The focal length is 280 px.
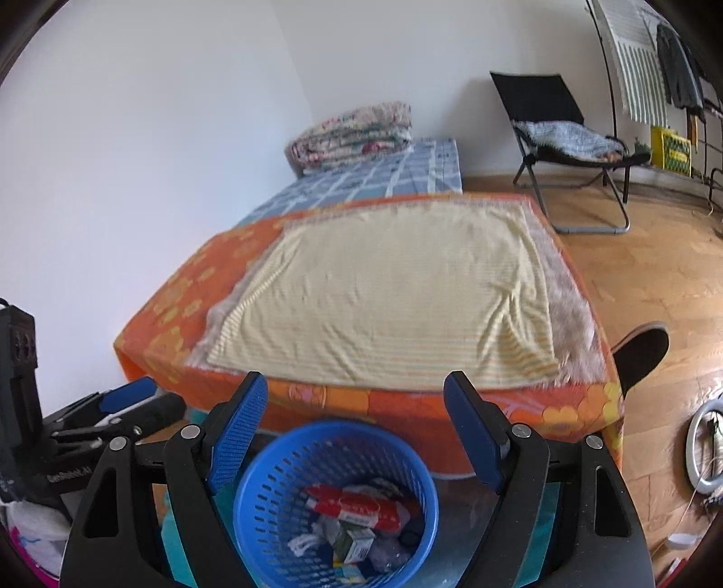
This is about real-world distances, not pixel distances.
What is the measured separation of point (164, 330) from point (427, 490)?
65.7cm

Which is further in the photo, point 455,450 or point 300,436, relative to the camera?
point 300,436

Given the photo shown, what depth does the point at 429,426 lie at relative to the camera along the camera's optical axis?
27.4 centimetres

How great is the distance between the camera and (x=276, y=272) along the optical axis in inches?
22.40

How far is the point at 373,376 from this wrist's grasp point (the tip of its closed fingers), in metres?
0.197

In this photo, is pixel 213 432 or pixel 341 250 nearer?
pixel 213 432

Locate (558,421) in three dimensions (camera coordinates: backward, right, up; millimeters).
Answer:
(-214, 211, -126)

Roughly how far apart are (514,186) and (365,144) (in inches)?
37.19

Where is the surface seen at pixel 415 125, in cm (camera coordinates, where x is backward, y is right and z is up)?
(-163.8, 41.1, 122.9)

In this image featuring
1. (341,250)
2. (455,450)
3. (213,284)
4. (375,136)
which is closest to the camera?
(455,450)

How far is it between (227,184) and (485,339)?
1280 millimetres

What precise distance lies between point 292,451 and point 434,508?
0.703ft

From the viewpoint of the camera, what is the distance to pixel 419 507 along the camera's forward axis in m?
0.367

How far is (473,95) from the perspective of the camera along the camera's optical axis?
135.1cm

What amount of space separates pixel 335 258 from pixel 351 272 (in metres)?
0.073

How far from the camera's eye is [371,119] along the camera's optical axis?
1282 mm

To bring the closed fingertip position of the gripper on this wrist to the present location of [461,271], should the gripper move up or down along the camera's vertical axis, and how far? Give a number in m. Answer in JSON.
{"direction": "up", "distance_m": 0.084}

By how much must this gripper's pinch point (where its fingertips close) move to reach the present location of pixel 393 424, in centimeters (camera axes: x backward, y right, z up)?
(-16.4, 4.1, -10.4)

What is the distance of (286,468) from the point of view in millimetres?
349

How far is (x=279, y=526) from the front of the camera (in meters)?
0.304

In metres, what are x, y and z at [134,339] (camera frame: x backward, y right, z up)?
(-0.598, -0.627, -0.111)

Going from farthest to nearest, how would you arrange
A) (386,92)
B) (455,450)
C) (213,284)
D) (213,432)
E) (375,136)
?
1. (386,92)
2. (375,136)
3. (213,284)
4. (455,450)
5. (213,432)

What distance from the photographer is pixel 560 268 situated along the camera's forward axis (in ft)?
1.203

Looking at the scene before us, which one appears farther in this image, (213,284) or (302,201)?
(302,201)

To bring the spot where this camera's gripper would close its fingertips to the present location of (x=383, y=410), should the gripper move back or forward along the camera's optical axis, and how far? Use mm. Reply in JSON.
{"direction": "forward", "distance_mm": 157}

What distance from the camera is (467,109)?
1.437 metres

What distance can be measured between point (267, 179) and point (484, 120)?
146.5 cm
